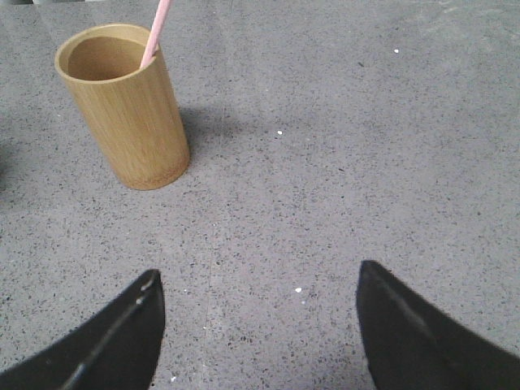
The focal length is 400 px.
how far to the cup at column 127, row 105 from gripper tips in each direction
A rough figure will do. left: 0.10 m; up: 0.02 m; forward: 0.21 m
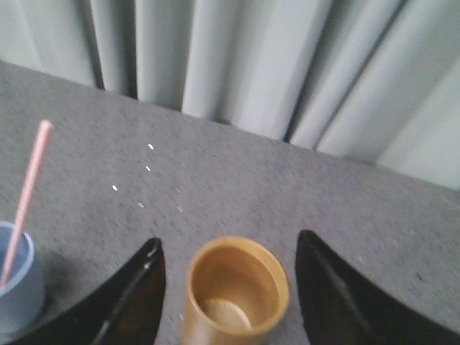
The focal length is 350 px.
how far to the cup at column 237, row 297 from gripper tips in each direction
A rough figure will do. right: 0.01 m; down: 0.19 m; forward: 0.20 m
